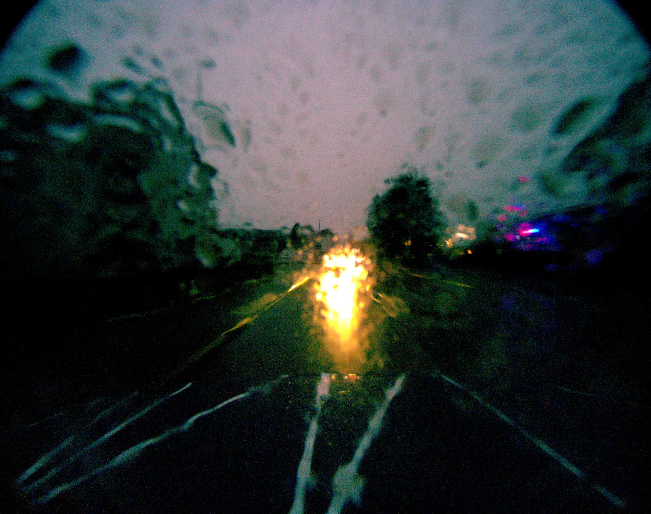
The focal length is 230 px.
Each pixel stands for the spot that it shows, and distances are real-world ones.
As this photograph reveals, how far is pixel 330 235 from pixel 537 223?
190 feet

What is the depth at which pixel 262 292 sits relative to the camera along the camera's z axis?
34.8ft

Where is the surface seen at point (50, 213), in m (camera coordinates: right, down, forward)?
(-9.22, -1.52, 7.63)

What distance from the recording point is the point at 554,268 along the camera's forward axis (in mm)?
14499

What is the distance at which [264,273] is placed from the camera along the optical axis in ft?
49.1

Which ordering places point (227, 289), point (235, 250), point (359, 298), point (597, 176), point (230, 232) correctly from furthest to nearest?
point (230, 232)
point (235, 250)
point (597, 176)
point (227, 289)
point (359, 298)

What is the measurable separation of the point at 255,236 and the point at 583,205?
54.5 metres

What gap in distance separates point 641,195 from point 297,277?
19.9m

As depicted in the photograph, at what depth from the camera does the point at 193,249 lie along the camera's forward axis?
16.2 metres

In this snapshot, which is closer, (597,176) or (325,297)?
(325,297)

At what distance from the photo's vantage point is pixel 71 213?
8.17 m

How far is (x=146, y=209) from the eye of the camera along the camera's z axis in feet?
38.2

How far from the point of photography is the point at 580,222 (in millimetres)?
13726

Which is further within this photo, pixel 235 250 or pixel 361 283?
pixel 235 250

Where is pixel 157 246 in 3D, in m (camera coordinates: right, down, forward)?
(-9.19, -0.73, 12.41)

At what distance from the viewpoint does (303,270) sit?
88.2ft

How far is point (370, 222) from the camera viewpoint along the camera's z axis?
48340 mm

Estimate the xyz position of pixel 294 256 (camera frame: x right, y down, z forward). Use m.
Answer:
(-7.57, -0.68, 53.62)

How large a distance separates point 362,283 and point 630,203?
14158mm

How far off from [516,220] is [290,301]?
22236 millimetres

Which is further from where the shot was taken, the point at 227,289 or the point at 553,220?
the point at 553,220

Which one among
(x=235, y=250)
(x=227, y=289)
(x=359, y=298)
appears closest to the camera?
(x=359, y=298)

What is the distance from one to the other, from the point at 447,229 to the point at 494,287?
1211 inches
